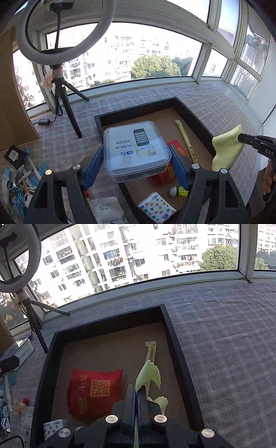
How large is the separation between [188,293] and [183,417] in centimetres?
38.5

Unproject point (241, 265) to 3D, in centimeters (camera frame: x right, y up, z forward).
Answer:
(42.4, 30.2, 48.1)

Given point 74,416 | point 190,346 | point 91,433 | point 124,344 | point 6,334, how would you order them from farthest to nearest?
point 6,334, point 124,344, point 190,346, point 74,416, point 91,433

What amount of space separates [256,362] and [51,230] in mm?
650

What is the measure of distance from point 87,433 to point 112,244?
1.699 feet

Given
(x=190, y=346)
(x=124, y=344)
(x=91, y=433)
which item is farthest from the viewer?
(x=124, y=344)

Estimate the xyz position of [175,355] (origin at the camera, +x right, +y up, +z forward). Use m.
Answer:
(0.070, -0.036, 0.286)

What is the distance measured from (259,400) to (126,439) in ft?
0.960

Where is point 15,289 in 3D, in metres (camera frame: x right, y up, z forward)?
(-0.355, 0.147, 0.330)

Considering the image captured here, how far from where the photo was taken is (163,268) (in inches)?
20.36

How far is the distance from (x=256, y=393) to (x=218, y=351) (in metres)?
0.130

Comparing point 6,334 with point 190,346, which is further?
point 6,334

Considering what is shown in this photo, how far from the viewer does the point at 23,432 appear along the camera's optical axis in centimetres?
24.3

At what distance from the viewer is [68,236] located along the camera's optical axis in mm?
386

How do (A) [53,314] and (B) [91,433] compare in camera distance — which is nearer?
(B) [91,433]

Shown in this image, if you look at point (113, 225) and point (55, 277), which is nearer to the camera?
point (113, 225)

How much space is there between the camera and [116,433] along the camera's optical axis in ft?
0.224

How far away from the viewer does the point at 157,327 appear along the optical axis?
0.396 meters

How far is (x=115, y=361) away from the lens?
1.147 feet

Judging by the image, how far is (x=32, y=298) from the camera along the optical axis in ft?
1.625

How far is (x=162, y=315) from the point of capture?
37.7 cm

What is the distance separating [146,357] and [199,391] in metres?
0.138

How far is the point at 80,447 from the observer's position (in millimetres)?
56
